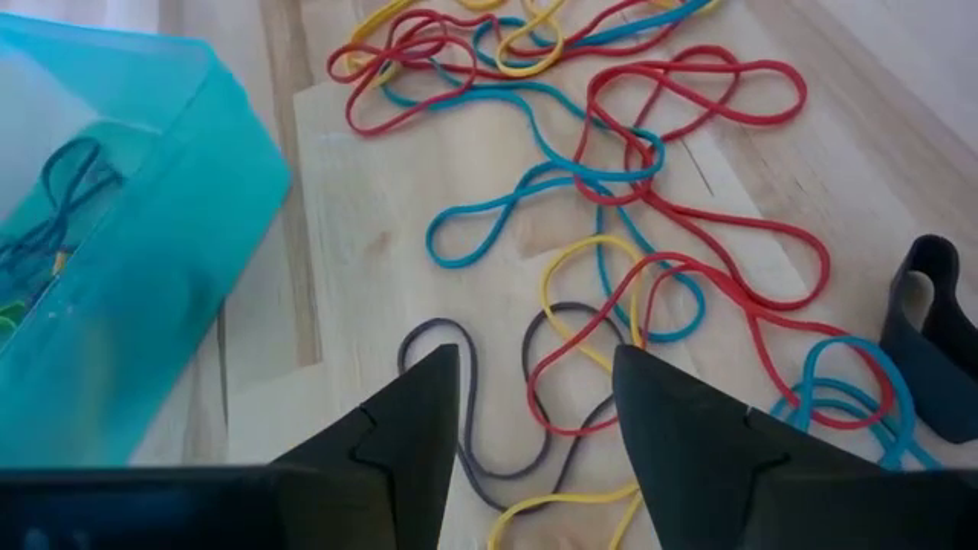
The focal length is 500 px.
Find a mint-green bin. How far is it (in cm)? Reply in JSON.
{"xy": [138, 92], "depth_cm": 24.1}
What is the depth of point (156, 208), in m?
0.174
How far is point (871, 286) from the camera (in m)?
0.163
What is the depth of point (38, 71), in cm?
26.5
